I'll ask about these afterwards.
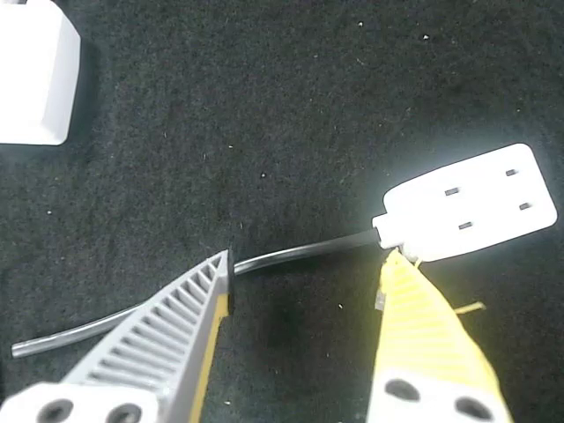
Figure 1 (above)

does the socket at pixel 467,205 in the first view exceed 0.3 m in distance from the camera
no

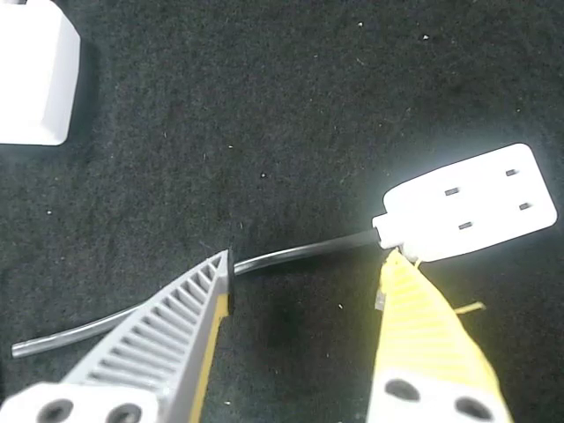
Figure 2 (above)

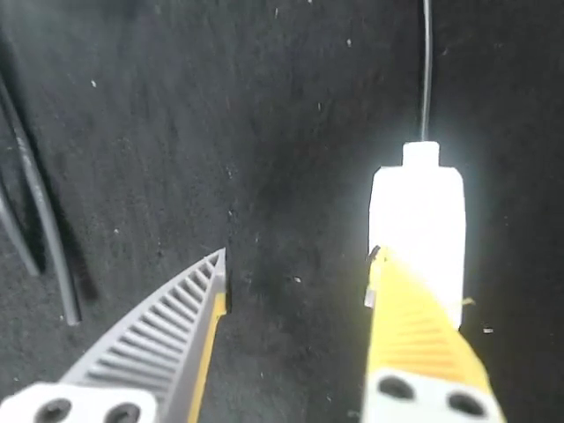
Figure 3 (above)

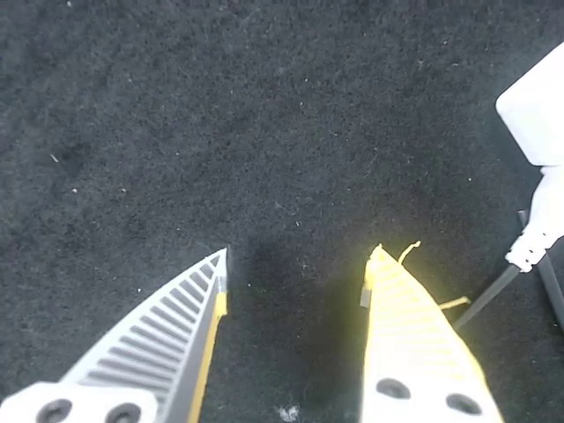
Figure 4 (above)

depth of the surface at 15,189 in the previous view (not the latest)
0.146 m

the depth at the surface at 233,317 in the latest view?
0.142 m

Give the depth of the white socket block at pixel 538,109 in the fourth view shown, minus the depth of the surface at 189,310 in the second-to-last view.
0.031 m

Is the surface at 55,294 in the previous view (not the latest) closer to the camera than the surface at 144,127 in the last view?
no

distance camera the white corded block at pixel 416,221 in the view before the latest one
0.127 m

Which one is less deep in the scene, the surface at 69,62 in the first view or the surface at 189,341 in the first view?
the surface at 189,341 in the first view

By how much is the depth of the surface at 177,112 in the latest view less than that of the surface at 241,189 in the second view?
0.024 m

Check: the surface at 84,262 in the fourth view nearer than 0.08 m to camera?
no

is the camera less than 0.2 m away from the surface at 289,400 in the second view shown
yes

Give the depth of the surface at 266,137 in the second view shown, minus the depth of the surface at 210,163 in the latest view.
0.026 m

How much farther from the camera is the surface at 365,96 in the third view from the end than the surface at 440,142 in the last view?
0.023 m

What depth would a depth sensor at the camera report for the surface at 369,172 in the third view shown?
0.143 m

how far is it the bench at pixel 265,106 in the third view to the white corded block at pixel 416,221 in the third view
0.063 m

